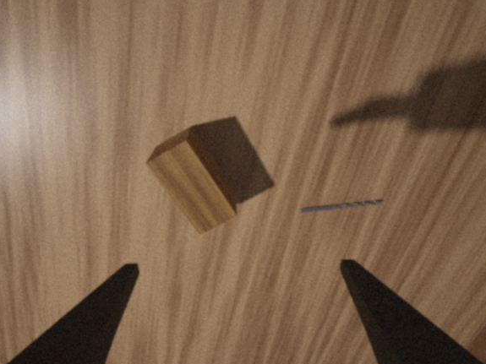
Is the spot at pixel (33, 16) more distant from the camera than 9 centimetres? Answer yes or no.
Yes.

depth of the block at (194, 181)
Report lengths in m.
Around 0.165 metres.

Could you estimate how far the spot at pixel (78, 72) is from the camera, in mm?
Around 163 millimetres.

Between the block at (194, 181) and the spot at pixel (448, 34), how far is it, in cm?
Around 17.1 centimetres.

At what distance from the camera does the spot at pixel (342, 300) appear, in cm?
Around 25.7 centimetres.

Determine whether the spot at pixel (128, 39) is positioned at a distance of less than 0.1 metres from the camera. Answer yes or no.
No.

